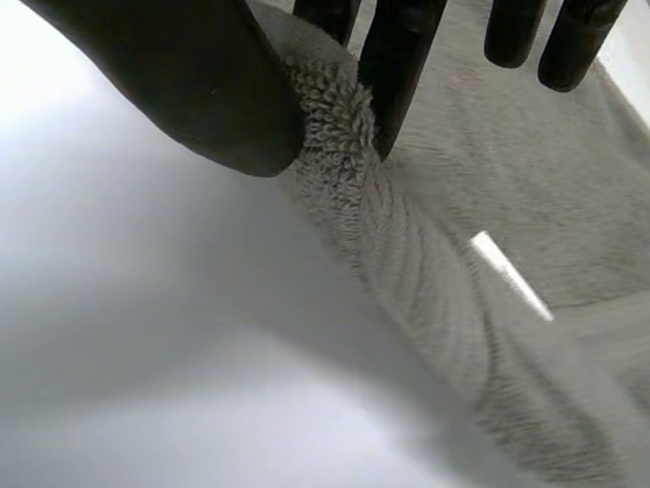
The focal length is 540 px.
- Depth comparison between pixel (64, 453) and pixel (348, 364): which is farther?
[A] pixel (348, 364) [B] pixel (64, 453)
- [A]
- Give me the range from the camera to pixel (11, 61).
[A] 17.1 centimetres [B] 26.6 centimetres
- [A]
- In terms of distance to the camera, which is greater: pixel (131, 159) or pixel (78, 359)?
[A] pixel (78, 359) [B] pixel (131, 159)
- [B]
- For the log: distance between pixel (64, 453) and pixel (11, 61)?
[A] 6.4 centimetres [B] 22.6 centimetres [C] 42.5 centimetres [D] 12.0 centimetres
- [D]
